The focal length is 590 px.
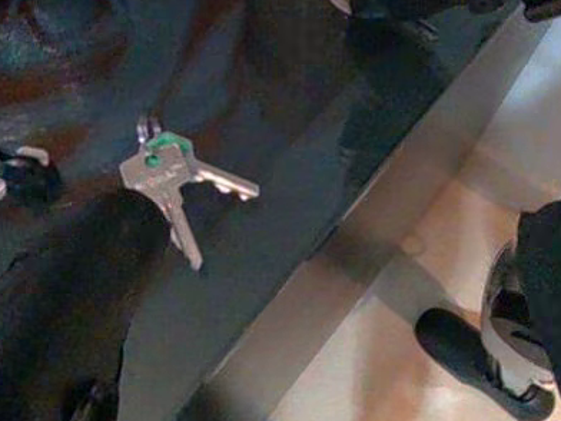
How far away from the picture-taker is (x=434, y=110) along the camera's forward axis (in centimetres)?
26.2

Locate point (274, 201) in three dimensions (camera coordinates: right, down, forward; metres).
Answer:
(-0.003, -0.004, 0.237)

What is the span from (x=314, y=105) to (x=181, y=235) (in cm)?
8.2

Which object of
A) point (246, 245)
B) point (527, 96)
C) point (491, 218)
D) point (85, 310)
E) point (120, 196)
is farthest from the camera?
point (491, 218)

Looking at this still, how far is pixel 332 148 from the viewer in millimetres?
245

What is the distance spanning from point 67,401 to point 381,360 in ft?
2.326

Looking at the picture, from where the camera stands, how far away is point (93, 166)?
241 mm

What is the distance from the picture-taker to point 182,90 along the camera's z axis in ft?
0.834

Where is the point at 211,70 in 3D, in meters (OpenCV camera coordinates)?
(-0.031, -0.063, 0.258)

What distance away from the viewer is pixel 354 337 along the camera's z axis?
753mm

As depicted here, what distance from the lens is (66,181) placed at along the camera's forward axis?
238 mm

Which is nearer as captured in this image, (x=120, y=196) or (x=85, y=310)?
(x=85, y=310)

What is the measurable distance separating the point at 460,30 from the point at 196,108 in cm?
12.6

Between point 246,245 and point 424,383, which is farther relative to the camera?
point 424,383

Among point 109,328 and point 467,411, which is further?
point 467,411

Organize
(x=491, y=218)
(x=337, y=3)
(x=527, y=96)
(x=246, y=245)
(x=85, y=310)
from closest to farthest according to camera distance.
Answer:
(x=85, y=310) < (x=246, y=245) < (x=337, y=3) < (x=527, y=96) < (x=491, y=218)

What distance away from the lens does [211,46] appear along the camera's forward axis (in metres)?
0.263

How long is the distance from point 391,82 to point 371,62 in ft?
0.044

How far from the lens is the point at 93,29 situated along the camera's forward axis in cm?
26.9

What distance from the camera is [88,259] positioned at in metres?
0.077

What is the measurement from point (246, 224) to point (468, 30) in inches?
5.41

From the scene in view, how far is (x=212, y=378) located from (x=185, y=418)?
20mm

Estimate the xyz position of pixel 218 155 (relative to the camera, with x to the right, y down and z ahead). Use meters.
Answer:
(-0.026, -0.023, 0.243)
